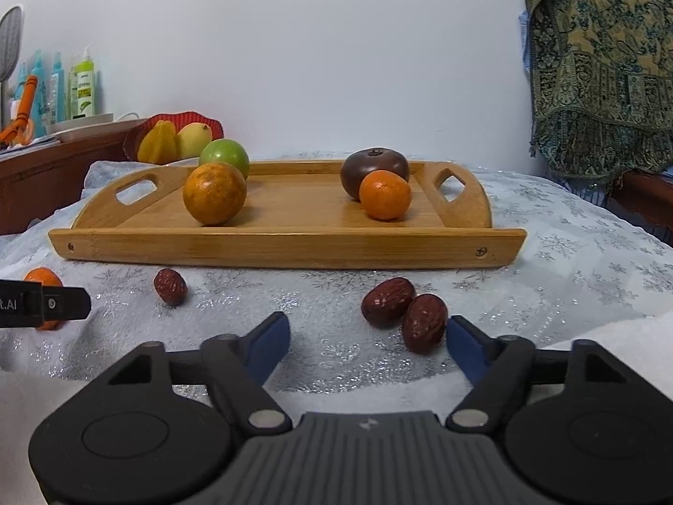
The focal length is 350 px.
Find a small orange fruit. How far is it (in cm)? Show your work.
Position in the image: (383, 190)
Opposite edges: (360, 184), (408, 207)
Size in the image = sqrt((408 - 360)**2 + (207 - 184)**2) = 53 px
Physical size ~ 4.2 cm
Distance from the camera = focal length * physical size / size in the image = 350 * 4.2 / 53 = 27.7 cm
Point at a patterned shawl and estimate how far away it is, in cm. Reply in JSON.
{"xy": [614, 38], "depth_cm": 58.5}
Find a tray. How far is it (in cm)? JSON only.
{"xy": [302, 233], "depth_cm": 21.2}
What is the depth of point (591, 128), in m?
0.62
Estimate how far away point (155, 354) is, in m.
0.08
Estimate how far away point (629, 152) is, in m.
0.62
